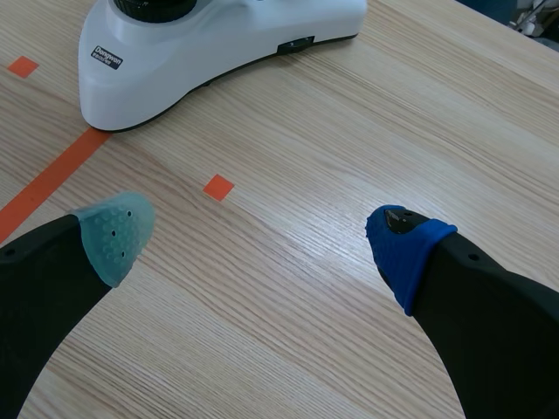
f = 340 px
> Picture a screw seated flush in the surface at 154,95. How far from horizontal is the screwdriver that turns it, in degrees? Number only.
8
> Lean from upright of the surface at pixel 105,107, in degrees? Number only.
27
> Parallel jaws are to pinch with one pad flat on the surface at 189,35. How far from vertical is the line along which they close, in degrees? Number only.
52
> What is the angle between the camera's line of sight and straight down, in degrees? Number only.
23
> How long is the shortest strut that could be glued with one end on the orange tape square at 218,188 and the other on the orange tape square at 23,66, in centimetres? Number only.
20
